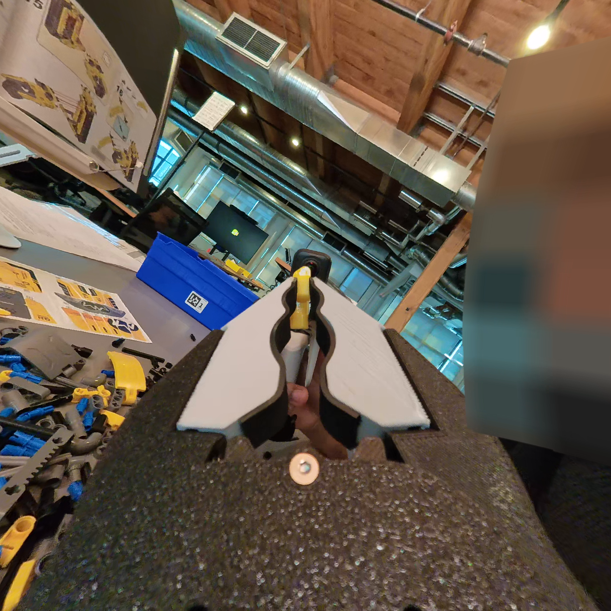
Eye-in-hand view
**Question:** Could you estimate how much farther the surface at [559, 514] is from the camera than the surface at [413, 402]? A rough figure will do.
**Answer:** 12 centimetres.

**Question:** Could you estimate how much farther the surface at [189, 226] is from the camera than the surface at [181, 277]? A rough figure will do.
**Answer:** 160 centimetres.

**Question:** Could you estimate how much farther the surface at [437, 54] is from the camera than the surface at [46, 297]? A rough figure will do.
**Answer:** 176 centimetres.

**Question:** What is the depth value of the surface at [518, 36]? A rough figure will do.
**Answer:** Maybe 190 centimetres.

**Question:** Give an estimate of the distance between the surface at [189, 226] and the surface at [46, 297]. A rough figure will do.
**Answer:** Somewhere around 207 centimetres.

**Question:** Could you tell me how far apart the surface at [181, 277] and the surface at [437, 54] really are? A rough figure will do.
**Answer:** The distance is about 278 centimetres.

